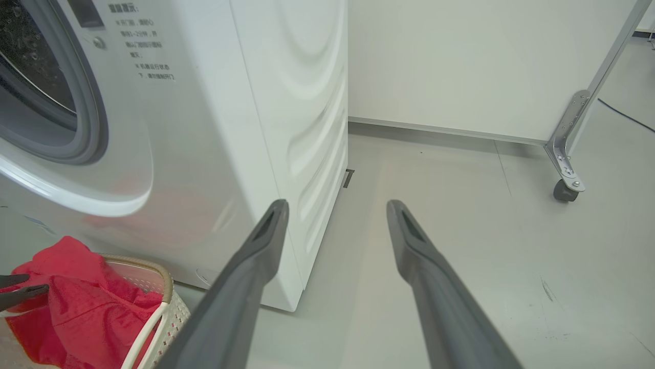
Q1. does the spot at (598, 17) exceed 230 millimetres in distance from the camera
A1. Yes.

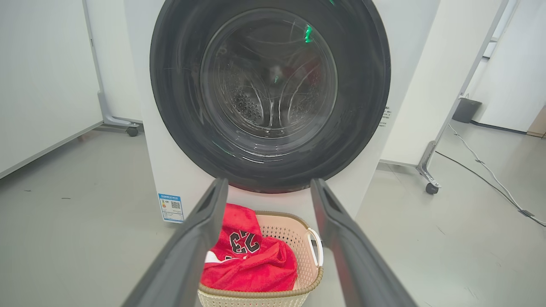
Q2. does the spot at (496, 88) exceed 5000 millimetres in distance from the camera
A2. No.

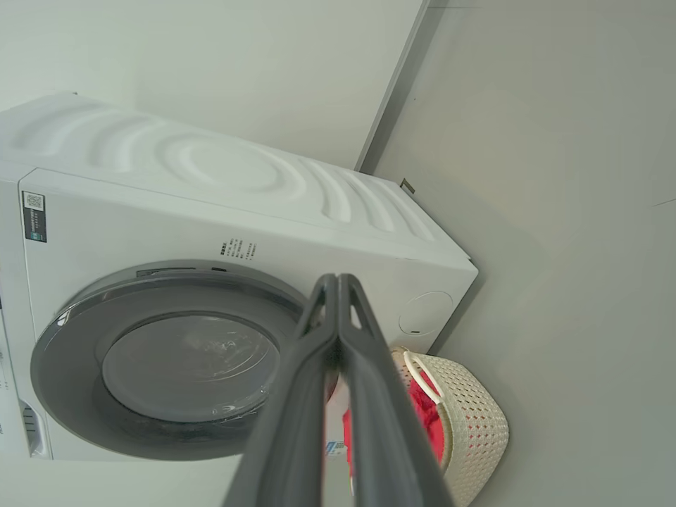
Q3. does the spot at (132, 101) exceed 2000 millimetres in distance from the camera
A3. No.

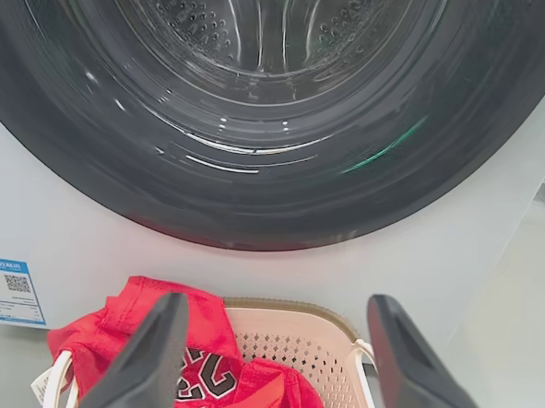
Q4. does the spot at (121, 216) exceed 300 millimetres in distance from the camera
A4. Yes.

